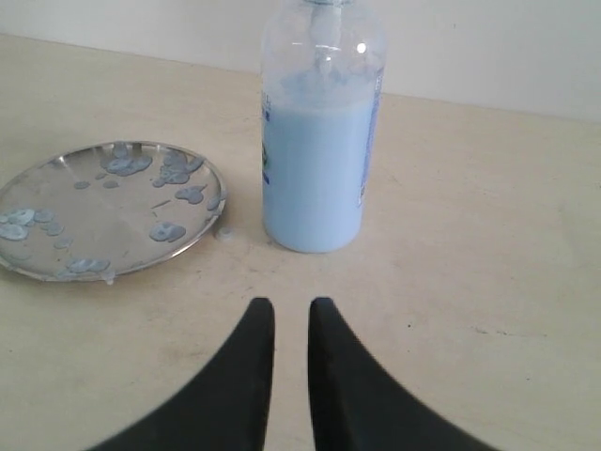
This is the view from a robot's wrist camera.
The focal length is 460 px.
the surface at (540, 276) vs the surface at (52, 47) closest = the surface at (540, 276)
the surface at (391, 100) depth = 65.7 centimeters
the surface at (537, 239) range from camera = 41.4 centimeters
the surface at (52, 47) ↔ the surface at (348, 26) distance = 68.9 centimeters
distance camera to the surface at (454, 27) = 59.1 centimeters
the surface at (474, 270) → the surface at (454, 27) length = 35.3 centimeters
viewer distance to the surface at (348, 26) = 30.2 centimeters
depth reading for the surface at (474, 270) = 38.0 centimeters
